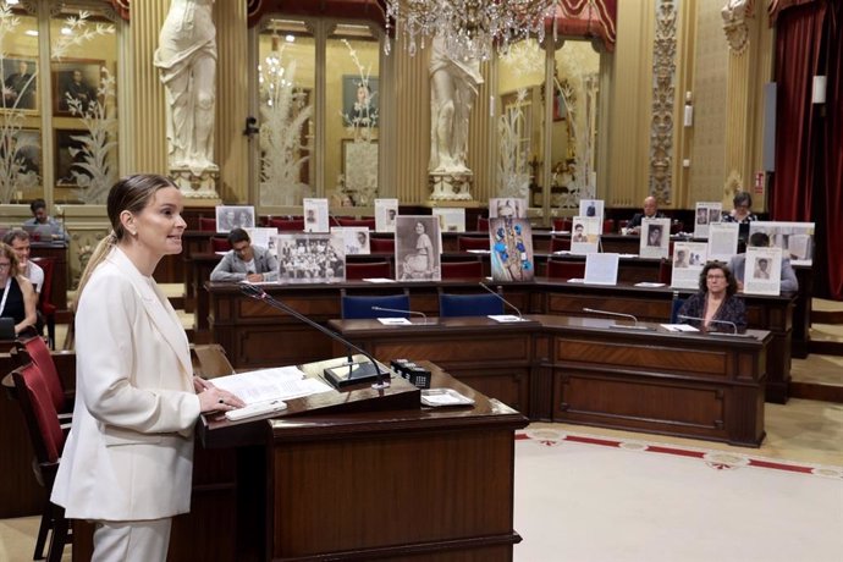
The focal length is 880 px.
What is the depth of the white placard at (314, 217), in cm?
969.5
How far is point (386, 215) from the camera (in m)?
10.50
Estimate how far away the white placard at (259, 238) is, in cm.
779.7
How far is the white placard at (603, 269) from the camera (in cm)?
712.9
